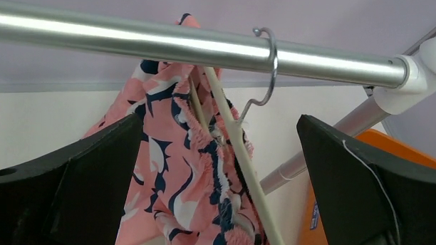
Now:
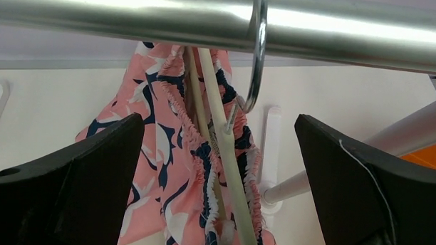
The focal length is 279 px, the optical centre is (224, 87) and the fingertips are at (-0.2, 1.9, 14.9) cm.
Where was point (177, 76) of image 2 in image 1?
[185, 94]
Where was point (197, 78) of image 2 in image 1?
[197, 97]
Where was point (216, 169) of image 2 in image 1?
[224, 158]
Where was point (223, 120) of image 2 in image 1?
[232, 119]
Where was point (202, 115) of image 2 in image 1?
[204, 122]
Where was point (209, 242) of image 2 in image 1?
[225, 205]
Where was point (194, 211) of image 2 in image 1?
[203, 196]
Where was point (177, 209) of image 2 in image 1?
[187, 197]
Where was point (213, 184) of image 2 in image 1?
[222, 168]
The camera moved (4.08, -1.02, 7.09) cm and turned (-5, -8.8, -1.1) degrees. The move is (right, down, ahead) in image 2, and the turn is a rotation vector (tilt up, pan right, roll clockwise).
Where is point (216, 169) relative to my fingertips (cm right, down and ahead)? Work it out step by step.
Match in image 1: (224, 158)
Lens distortion: small
Corrected for the turn = (224, 158) rotated by (5, 8.8, 1.1) degrees = (266, 134)
Shift in x = 266 - 216 = 50 px
Pixels from centre = 266 - 224 = 42 px
Depth = (focal length * move right - pixels from centre * move ahead) / shift = (279 * 4.08 - 42 * 7.09) / 50 = (1138.32 - 297.78) / 50 = 840.54 / 50 = 16.8 cm
Right of the camera = (x - centre x) * depth / focal length = (216 - 224) * 16.8 / 279 = -0.5 cm
Down from the camera = (y - centre y) * depth / focal length = (169 - 87) * 16.8 / 279 = 4.9 cm
From the fingertips = (right, down, depth) - fingertips = (-0.5, 4.9, 16.8) - (-0.2, 1.9, 14.9) = (-0.3, 3.0, 1.9) cm
Between the fingers? no
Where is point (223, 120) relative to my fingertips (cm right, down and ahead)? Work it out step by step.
Match in image 1: (232, 119)
Lens distortion: small
Corrected for the turn = (232, 119) rotated by (5, 8.8, 1.1) degrees = (275, 95)
Shift in x = 275 - 223 = 52 px
Pixels from centre = 275 - 224 = 51 px
Depth = (focal length * move right - pixels from centre * move ahead) / shift = (279 * 4.08 - 51 * 7.09) / 52 = (1138.32 - 361.59) / 52 = 776.73 / 52 = 14.9 cm
Right of the camera = (x - centre x) * depth / focal length = (223 - 224) * 14.9 / 279 = -0.1 cm
Down from the camera = (y - centre y) * depth / focal length = (120 - 87) * 14.9 / 279 = 1.8 cm
From the fingertips = (right, down, depth) - fingertips = (-0.1, 1.8, 14.9) - (-0.2, 1.9, 14.9) = (0.1, -0.1, 0.0) cm
Between the fingers? yes
